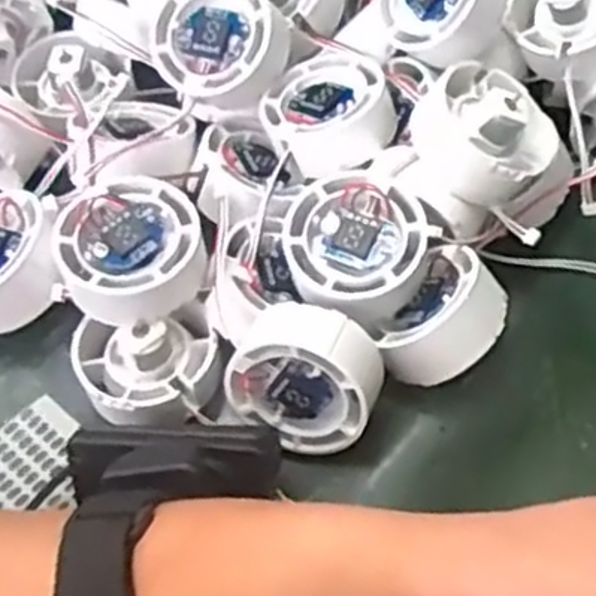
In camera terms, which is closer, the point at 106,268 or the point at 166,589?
the point at 166,589

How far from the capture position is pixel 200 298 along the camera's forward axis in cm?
37.7

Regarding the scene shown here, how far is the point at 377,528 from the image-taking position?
0.887 feet

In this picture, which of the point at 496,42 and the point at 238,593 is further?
the point at 496,42

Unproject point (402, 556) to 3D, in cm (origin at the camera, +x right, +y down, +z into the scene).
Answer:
(2.9, 7.1, 26.3)

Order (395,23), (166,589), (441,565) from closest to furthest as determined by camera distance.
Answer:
(441,565) < (166,589) < (395,23)

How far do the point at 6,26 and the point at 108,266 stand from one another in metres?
0.164

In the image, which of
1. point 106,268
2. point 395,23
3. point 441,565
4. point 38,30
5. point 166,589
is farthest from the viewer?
point 38,30

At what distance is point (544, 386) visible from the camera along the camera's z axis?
0.379m

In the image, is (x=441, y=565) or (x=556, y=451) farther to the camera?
(x=556, y=451)

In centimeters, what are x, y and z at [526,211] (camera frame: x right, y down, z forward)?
(9.8, -3.7, 40.4)

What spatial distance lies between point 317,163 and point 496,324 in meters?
0.102

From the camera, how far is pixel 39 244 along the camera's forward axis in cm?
37.4

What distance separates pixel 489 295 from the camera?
0.352m

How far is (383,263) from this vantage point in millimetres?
356

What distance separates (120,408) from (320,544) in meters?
0.123

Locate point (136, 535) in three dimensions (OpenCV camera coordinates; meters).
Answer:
(-0.048, 0.070, 0.288)

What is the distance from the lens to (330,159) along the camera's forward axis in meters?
0.395

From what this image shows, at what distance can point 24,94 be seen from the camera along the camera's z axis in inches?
18.00

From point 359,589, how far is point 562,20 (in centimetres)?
25.8

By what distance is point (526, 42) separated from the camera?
0.402 m

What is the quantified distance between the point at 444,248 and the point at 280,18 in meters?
0.126

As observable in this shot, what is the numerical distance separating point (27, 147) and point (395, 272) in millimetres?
172
